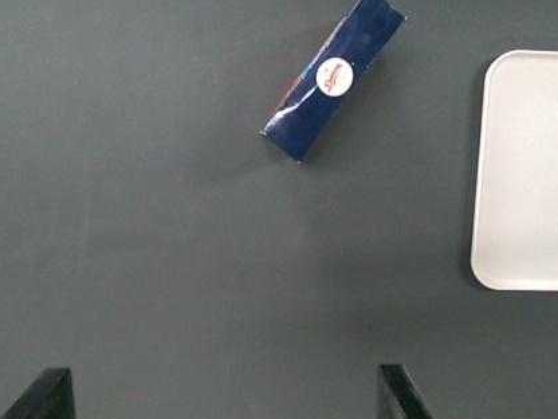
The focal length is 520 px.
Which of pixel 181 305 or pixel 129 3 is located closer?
pixel 129 3

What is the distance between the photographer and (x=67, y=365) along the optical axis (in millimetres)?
586

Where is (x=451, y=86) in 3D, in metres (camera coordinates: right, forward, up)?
(0.188, 0.572, 0.134)

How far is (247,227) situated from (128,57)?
0.224 metres

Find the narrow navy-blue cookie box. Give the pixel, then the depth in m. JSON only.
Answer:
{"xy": [334, 91], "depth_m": 0.447}

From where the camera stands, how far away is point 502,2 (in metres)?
0.563

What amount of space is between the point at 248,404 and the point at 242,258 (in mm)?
174

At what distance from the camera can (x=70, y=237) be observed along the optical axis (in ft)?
1.859

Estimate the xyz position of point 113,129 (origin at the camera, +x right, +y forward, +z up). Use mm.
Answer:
(-179, 553, 86)

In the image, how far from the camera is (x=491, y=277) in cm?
60.4

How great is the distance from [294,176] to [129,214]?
0.611ft

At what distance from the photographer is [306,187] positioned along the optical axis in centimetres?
57.6

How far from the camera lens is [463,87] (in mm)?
573

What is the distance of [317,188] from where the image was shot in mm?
577

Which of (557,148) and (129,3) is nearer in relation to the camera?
(129,3)

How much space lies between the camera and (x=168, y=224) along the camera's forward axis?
571mm

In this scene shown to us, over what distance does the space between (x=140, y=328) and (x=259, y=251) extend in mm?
161
